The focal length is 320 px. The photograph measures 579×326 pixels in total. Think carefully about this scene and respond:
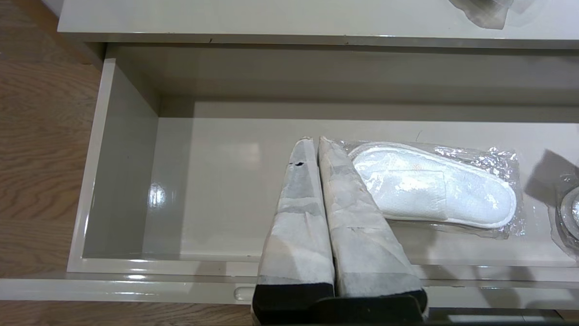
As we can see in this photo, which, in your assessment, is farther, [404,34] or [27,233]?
[27,233]

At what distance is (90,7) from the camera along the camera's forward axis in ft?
1.201

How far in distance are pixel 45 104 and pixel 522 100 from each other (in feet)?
4.209

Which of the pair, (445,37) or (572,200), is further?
(572,200)

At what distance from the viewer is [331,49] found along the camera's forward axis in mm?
399

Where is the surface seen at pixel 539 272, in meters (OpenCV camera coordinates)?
(0.284, 0.125, 0.354)

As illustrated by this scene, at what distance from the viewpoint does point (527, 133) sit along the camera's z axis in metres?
0.559

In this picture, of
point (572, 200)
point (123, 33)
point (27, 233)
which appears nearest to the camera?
point (123, 33)

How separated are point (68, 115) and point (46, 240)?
39.0 centimetres

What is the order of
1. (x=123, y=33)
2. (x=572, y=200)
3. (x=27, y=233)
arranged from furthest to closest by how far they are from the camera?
1. (x=27, y=233)
2. (x=572, y=200)
3. (x=123, y=33)

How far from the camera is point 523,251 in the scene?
20.02 inches

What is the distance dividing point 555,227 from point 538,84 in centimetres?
23.7

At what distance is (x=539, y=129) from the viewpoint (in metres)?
0.561

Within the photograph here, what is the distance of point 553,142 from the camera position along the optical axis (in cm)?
55.4

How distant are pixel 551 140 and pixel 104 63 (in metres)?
0.730

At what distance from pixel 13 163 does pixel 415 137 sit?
1144 mm

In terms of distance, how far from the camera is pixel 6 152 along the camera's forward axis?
96.7 cm

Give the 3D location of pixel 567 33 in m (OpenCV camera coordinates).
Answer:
(0.327, -0.152, 0.367)

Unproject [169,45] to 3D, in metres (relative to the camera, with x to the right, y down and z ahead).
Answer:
(-0.152, -0.149, 0.398)

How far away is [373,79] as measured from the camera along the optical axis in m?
0.479

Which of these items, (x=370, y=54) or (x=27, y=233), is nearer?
(x=370, y=54)

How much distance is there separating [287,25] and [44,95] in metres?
1.027

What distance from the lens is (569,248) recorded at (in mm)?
506
